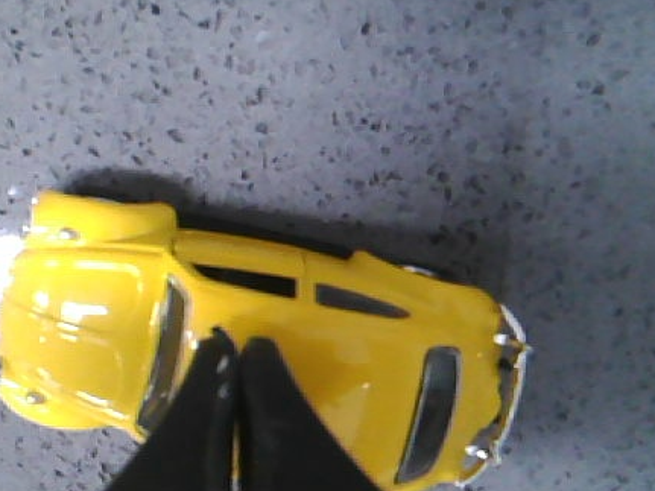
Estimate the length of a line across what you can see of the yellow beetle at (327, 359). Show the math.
Actual size ≈ 10.5 cm
Edge pixels: (5, 294), (518, 398)
Size in pixels = √((518 − 5)² + (398 − 294)²) = 523 px
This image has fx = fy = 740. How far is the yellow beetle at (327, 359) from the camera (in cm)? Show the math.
Distance = focal length × actual size / size in pixels = 740 × 10.5 / 523 = 14.9 cm
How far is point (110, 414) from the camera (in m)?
0.139
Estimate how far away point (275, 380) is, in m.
0.097
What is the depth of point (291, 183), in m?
0.165
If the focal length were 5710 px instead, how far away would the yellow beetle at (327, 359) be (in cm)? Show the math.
Distance = focal length × actual size / size in pixels = 5710 × 10.5 / 523 = 114.6 cm
